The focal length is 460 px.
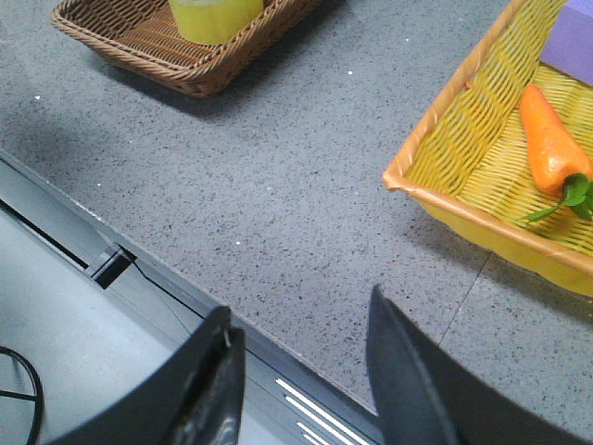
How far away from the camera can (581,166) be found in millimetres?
329

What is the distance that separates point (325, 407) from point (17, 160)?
39.5 centimetres

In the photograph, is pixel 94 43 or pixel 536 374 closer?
pixel 536 374

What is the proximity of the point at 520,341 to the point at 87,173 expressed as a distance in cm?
40.7

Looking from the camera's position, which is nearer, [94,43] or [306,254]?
[306,254]

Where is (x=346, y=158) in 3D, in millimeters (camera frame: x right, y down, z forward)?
(51, -50, 431)

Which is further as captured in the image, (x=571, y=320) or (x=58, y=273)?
(x=58, y=273)

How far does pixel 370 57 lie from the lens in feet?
1.697

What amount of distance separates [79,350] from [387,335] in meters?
1.403

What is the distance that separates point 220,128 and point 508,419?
43.9 centimetres

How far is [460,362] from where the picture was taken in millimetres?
310

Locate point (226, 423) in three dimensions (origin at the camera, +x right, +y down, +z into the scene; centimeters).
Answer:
(-1.4, 4.5, 9.7)

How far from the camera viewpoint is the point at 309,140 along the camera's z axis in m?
0.451

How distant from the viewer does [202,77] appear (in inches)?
17.13

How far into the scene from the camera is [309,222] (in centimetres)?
39.3

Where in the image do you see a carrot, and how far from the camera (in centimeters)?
[554, 138], 35.3 centimeters

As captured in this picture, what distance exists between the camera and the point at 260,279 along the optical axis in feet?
1.196

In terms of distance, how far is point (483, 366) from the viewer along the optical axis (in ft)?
1.008
